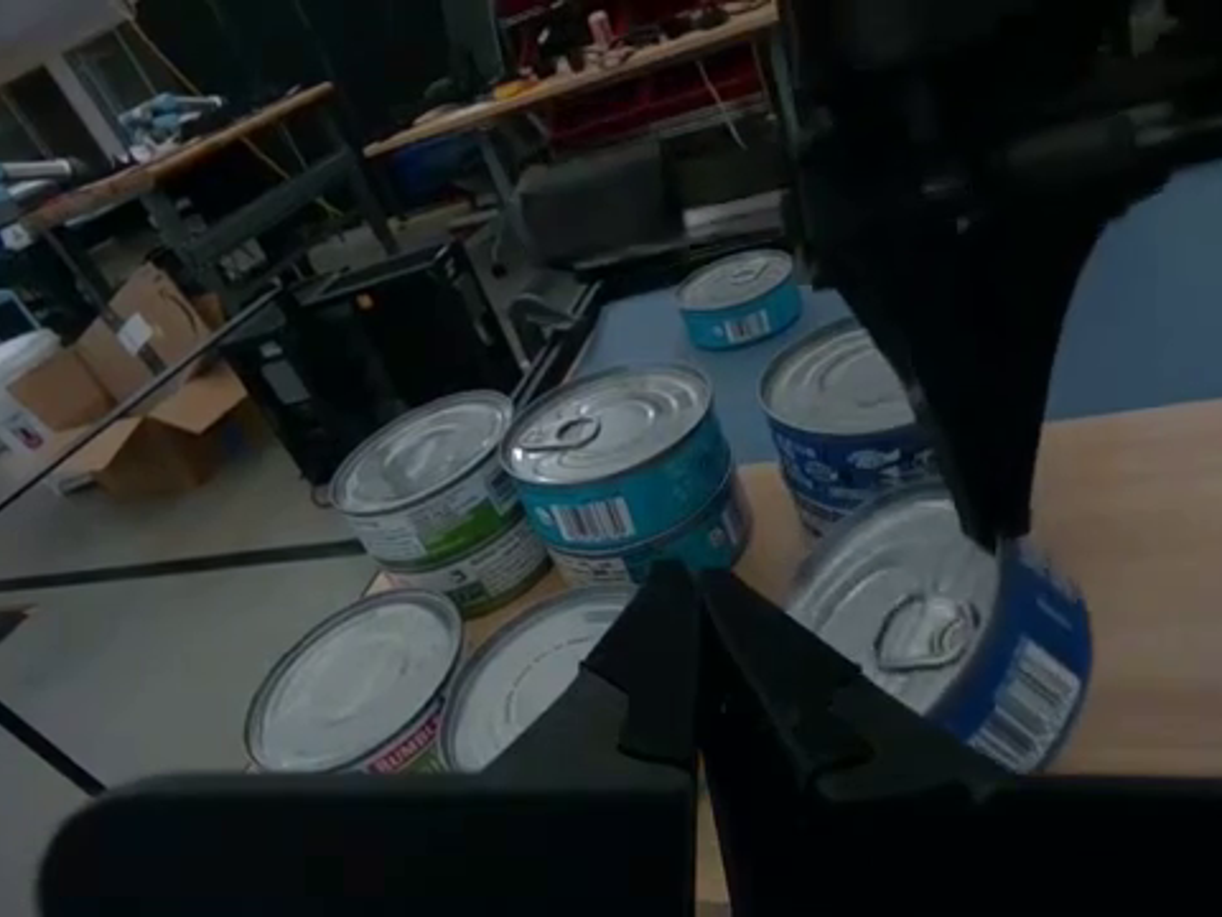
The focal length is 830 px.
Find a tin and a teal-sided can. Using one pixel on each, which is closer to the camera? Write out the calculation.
Tin: at (953, 622), depth ≈ 18.8 cm
Teal-sided can: at (739, 294), depth ≈ 56.8 cm
Comparison: 18.8 < 56.8
Closer to the camera: tin
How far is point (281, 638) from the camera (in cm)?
200.3
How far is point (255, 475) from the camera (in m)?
2.897
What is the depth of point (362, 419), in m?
2.572
